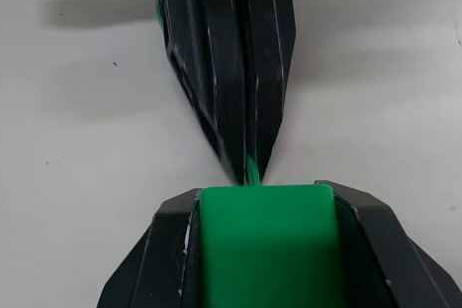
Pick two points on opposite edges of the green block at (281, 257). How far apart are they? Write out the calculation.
Actual size ≈ 2.7 cm
Edges: (203, 260), (340, 256)
Size in the image = sqrt((340 - 203)^2 + (260 - 256)^2) = 137 px
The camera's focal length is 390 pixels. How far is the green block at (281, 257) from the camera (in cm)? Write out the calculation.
Depth = focal length * actual size / size in the image = 390 * 2.7 / 137 = 7.7 cm
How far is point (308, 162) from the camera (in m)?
0.105
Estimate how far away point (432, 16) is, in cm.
12.7
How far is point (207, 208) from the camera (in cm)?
8.1
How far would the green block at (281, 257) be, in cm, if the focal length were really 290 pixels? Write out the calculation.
Depth = focal length * actual size / size in the image = 290 * 2.7 / 137 = 5.7 cm
